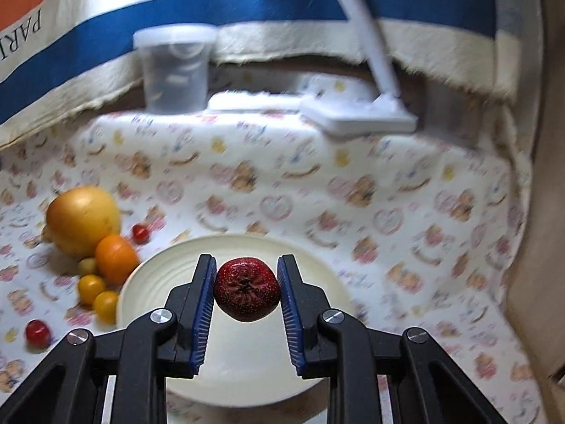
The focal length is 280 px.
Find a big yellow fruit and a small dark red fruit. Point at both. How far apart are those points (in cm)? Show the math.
Big yellow fruit: at (83, 220), depth ≈ 24.8 cm
Small dark red fruit: at (246, 289), depth ≈ 10.0 cm
Difference across the image ≈ 16.4 cm
Depth difference = 24.8 − 10.0 = 14.8 cm
Total distance = √(difference across the image² + depth difference²) = √(16.4² + 14.8²) = 22.1 cm
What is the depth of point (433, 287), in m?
0.26
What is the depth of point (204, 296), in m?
0.09
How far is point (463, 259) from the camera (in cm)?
25.7
